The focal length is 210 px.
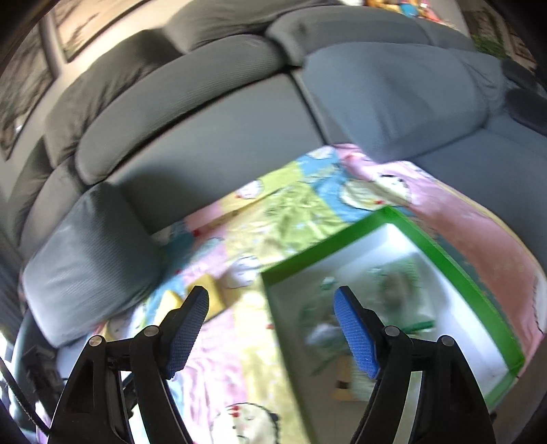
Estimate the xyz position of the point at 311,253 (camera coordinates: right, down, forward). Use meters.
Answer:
(0.049, 0.024, 0.256)

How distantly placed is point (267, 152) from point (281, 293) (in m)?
0.406

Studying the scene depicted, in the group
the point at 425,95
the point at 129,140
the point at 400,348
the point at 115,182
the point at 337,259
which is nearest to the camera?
the point at 400,348

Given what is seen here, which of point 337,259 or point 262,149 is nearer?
point 337,259

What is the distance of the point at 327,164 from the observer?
54.0cm

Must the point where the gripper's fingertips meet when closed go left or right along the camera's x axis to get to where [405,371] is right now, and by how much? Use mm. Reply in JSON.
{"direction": "right", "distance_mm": 43}

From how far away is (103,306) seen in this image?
1.253ft

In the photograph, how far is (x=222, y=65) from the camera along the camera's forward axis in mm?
401

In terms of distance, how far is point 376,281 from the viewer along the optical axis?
0.196 meters

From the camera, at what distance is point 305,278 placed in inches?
10.88

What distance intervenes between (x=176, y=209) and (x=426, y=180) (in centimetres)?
63.7

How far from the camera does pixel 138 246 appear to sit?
44.9cm

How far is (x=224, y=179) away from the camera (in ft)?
1.822

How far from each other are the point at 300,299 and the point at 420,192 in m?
0.311

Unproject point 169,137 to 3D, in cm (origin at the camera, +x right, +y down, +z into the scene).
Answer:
(-28.3, -26.7, 49.1)

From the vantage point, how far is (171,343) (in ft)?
0.220

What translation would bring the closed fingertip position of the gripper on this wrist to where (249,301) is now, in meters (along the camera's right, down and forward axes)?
(-0.037, 0.070, 0.190)

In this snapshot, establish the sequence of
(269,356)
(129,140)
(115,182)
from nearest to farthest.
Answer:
(269,356)
(129,140)
(115,182)

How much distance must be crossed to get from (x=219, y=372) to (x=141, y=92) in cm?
65.1

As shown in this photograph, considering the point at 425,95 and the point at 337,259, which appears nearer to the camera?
the point at 337,259

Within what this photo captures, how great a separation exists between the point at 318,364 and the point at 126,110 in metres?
0.684

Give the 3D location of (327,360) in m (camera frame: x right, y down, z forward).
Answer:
(0.063, 0.143, 0.201)

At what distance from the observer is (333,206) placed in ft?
1.316

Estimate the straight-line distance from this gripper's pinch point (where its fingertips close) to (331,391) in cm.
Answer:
14.9

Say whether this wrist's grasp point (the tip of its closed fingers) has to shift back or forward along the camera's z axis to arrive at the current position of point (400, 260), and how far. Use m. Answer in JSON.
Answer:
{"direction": "forward", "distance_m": 0.074}

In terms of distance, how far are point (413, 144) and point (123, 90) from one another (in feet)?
2.613
